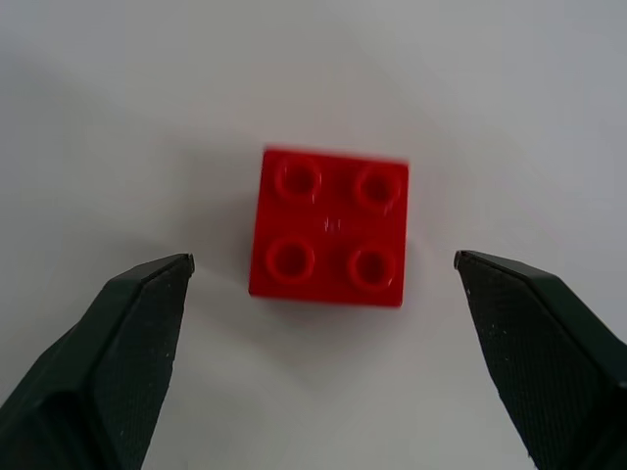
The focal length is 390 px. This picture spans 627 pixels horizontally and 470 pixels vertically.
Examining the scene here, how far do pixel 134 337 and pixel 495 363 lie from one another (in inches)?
2.93

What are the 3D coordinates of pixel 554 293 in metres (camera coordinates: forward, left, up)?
(0.070, -0.045, -0.011)

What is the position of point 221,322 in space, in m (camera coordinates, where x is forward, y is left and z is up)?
(0.108, 0.024, -0.026)

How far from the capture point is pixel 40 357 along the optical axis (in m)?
0.060

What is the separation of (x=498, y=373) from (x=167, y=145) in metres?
0.110

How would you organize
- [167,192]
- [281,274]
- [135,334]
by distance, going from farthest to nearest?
[167,192]
[281,274]
[135,334]

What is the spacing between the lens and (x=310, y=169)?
0.094m

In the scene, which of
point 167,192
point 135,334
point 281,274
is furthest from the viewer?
point 167,192

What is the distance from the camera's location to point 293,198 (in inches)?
3.64

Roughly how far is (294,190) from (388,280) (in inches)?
1.24

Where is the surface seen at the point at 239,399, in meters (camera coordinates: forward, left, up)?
(0.106, 0.019, -0.047)

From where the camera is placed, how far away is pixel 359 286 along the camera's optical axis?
91 millimetres

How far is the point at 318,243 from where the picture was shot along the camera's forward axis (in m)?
0.093

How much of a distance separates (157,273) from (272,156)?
3.8cm

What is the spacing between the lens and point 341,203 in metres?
0.094

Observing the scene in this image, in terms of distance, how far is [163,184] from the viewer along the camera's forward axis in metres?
0.118

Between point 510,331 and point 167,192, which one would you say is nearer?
point 510,331

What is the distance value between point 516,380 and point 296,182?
6.4cm

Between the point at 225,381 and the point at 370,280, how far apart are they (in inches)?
1.96

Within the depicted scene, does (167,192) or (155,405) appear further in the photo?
(167,192)

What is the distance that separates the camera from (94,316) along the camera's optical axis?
6.5cm

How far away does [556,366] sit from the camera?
6.4cm

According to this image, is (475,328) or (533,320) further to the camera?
(475,328)
